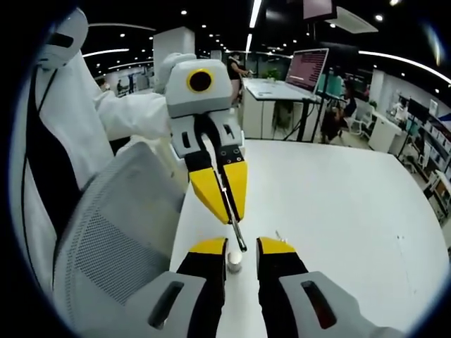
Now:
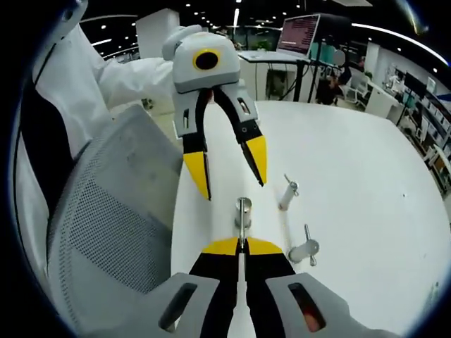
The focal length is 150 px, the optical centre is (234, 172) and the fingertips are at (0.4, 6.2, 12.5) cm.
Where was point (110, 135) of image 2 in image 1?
[115, 169]
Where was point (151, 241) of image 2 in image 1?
[150, 269]
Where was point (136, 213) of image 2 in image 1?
[137, 243]
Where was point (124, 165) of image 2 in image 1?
[127, 197]
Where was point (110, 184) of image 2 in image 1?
[114, 215]
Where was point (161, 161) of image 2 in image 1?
[162, 196]
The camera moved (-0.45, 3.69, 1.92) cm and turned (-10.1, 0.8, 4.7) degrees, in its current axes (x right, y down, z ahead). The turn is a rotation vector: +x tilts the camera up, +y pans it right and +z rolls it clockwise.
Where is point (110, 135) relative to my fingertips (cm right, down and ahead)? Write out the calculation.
Same point in image 1: (115, 169)
Lens distortion: too large to triangulate
Depth: about 17.7 cm
Right of the camera: about -20.6 cm
Down from the camera: about -6.1 cm
Offset = (right, down, depth) - fingertips = (-20.6, -6.1, 17.7) - (0.4, 6.2, 12.5) = (-21.0, -12.3, 5.2) cm
If I closed now, would that point be between the fingertips? no
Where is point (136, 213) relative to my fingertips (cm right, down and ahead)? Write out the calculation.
Same point in image 1: (137, 243)
Lens distortion: too large to triangulate
Depth: about 20.9 cm
Right of the camera: about -16.9 cm
Down from the camera: about 7.1 cm
Offset = (right, down, depth) - fingertips = (-16.9, 7.1, 20.9) - (0.4, 6.2, 12.5) = (-17.3, 0.9, 8.4) cm
If I closed now, would that point be between the fingertips? no
